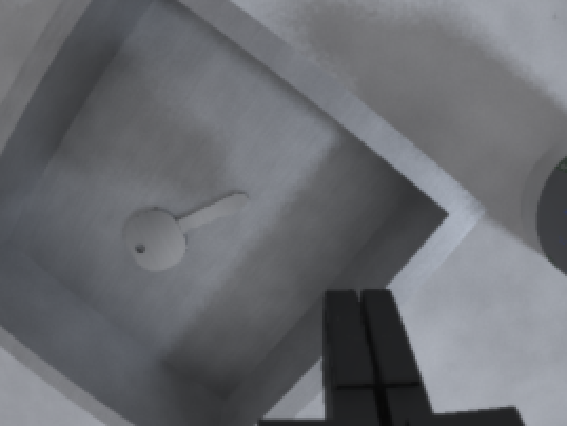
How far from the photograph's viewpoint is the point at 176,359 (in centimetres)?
19.8

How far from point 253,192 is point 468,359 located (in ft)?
0.375

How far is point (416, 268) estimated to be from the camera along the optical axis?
137 mm

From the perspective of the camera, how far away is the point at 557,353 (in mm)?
194

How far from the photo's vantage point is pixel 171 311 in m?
0.192

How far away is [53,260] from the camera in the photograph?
18.9cm

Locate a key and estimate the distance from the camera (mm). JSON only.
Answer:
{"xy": [171, 230], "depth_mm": 180}

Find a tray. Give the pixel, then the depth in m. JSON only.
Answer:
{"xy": [184, 146], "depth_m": 0.175}

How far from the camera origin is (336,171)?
17.5 centimetres

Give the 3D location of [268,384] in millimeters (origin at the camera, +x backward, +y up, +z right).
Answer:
(-169, -60, -5)

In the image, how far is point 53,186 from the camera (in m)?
0.181

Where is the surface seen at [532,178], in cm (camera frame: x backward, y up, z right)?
(-17.1, 1.3, 9.3)

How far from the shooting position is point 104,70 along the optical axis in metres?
0.168
